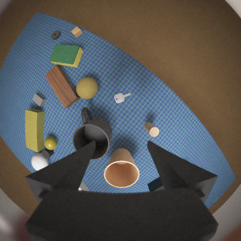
Distance between end-effector fingertips and the mug seen at (93, 134)? Measure in centimetres. No need to be exact. Leave out the unit.
Answer: 18
What planar move lines the claw up with the block seen at (62, 86), no forward motion? Measure in centimetres. No need to be exact. Leave out the unit. Use signs: + is right and down.
Answer: (-16, -10)
Is the robot's tool lined up with the cylinder seen at (151, 129), allowing 3.2 centimetres of error?
Answer: No
Does the TCP fall short of the ball seen at (87, 88) after 7 centimetres along its heading?
Answer: Yes
Looking at this frame, how far are the fingertips from the key seen at (120, 97)? Measure in centimetres. No need to be exact. Leave out the unit.
Answer: 17
How far apart sideways are the gripper tips and the ball seen at (87, 88), and in what direction? Measure in centimetres. No need to be exact. Leave out the unit. Use signs: + is right.
Answer: -8
